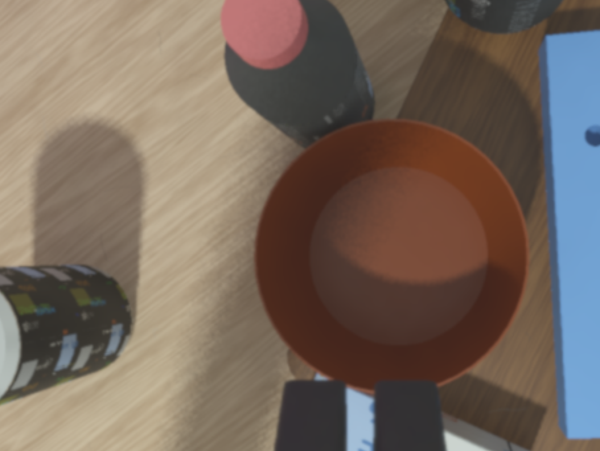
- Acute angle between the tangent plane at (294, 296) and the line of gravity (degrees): 14
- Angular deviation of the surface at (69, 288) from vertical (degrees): 0
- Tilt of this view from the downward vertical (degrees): 11
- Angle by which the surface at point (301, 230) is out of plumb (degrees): 21
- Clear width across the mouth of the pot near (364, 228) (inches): 4.9
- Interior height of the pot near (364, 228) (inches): 2.8
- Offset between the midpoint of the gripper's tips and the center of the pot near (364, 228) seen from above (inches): 1.2
